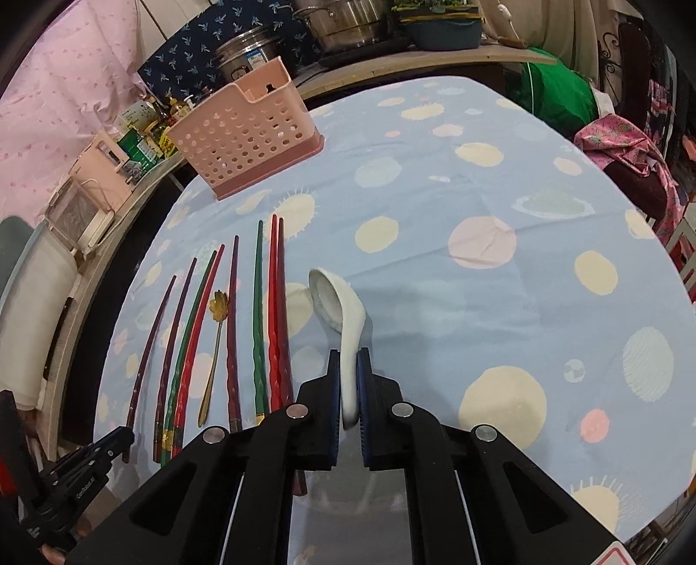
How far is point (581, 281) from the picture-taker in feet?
0.400

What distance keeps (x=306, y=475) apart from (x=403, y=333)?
10.1 centimetres

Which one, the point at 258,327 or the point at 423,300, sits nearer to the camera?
the point at 423,300

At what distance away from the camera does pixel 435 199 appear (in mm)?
198

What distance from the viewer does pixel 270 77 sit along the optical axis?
0.266 meters

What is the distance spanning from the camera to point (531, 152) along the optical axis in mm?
193

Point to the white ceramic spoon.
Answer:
(342, 313)

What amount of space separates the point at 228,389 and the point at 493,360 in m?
0.172

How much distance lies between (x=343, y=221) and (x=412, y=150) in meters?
0.115

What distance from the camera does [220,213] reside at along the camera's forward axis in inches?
13.14

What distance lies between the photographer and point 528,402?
0.106m

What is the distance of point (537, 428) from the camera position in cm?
9.7

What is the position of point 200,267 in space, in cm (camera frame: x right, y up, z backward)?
(-17.4, 2.9, -28.0)

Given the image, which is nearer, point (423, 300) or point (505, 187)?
point (423, 300)

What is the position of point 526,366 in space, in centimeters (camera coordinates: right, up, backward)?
(9.3, -3.9, -11.6)

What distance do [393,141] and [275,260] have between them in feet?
0.623

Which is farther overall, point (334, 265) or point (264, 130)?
point (264, 130)

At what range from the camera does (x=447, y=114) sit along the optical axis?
10.86 inches
